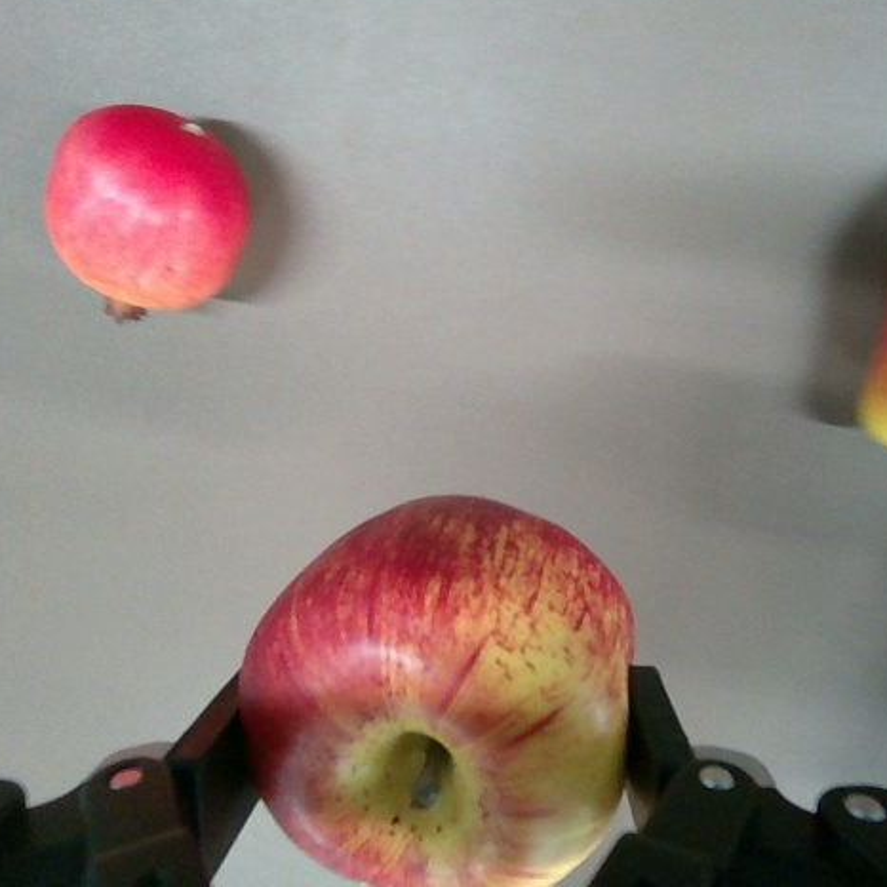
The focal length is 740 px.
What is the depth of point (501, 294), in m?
0.336
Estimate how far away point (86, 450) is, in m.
0.392
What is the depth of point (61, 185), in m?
0.271
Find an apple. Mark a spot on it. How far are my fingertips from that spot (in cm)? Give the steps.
Where the fingertips would meet: at (447, 717), depth ≈ 16.4 cm
Apple: at (434, 678), depth ≈ 11.5 cm
Forward = object depth − fingertip depth = 11.5 − 16.4 = -4.9 cm
Right of the fingertips ≈ 0.1 cm
Down from the fingertips ≈ -2.5 cm
Straight-line distance = √(forward² + right² + down²) = √((-4.9)² + 0.1² + (-2.5)²) = 5.5 cm
